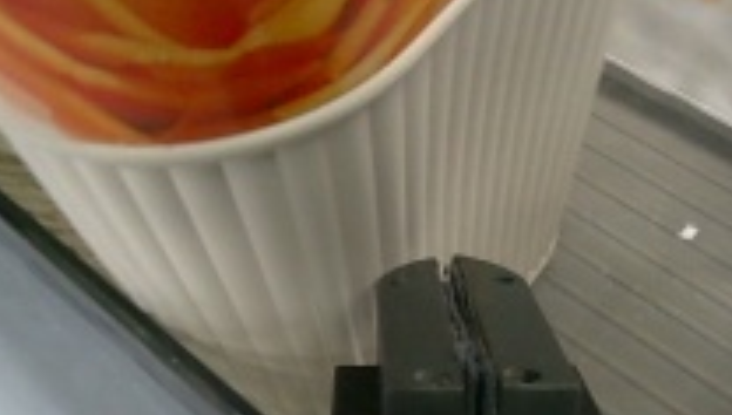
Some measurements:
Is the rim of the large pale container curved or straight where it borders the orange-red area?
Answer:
curved
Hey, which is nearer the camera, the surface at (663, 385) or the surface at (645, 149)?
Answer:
That's the surface at (663, 385).
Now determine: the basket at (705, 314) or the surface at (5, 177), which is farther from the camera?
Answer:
The basket at (705, 314).
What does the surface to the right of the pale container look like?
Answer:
grey with parallel lines
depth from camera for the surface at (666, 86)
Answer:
Estimated at 0.215 meters.
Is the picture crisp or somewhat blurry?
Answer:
somewhat blurry
